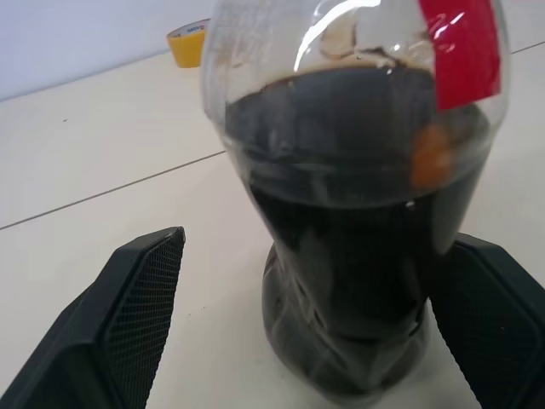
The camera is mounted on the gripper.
I'd like the distance from the camera to pixel (460,259). In mm, please. No need to be exact. Digits only.
78
Estimate how far pixel (439,326) lies from pixel (506,289) in the physical scene. In mm, please. No need to be exact. Digits only.
23
If you measured straight from pixel (106,319) to pixel (355,387) with a ruler, what would you get, in mm? No need to be exact. Digits only.
63
Estimate the distance from the camera to pixel (156,316). In mm, please. No need to be exact. Digits only.
78
